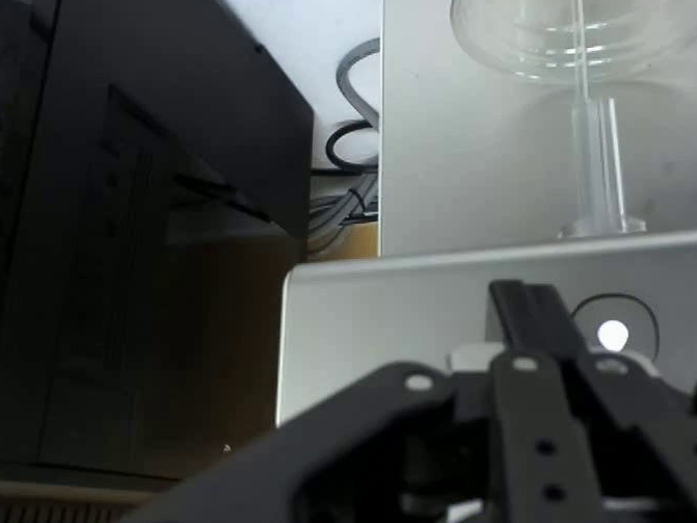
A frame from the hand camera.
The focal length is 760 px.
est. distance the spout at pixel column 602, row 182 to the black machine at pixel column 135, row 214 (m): 0.24
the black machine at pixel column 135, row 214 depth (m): 0.39
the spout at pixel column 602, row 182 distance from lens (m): 0.23
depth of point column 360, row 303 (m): 0.21
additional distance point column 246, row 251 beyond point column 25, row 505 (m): 0.13
